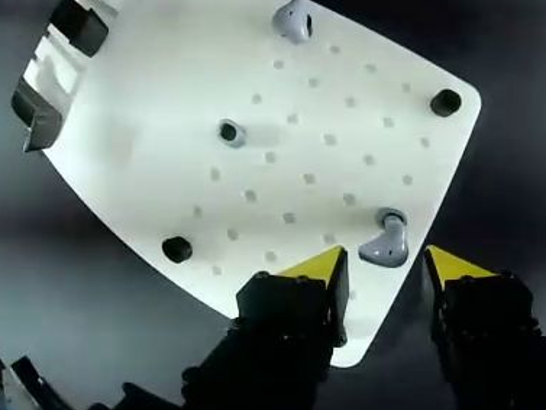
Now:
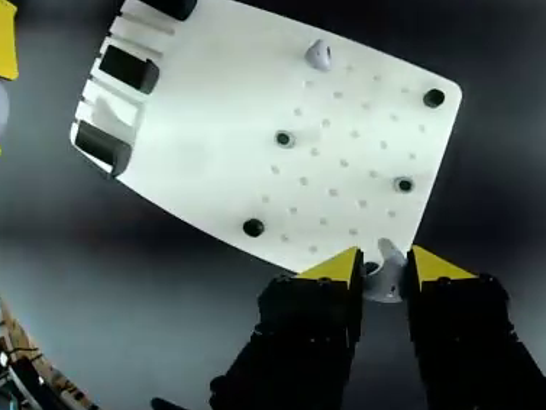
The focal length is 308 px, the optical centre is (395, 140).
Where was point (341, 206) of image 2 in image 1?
[298, 238]
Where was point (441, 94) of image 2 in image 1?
[455, 98]
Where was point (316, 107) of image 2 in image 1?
[283, 96]
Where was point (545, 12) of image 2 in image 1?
out of view
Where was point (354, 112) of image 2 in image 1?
[333, 108]
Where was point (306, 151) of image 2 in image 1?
[260, 154]
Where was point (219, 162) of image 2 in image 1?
[149, 153]
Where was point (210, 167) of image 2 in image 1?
[139, 157]
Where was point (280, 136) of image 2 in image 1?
[225, 128]
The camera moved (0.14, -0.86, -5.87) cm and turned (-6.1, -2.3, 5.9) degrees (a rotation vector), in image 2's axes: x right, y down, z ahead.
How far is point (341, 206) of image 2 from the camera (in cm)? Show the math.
In image 1: (298, 238)
Lens distortion: too large to triangulate
Depth by eye ≈ 19.0 cm
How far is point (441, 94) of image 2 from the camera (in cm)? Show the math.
In image 1: (455, 98)
Lens distortion: small
With the camera's turn undone = (455, 98) rotated by (6.1, 2.3, -5.9) degrees = (463, 57)
Shift in y = 57 - 94 = -37 px
Pixels from centre = 57 - 140 = -83 px
Depth = (focal length × move down - pixels from centre × move ahead) / shift = (308 × (-0.86) - (-83) × (-5.87)) / (-37) = (-264.88 - 487.21) / (-37) = -752.09 / (-37) = 20.3 cm
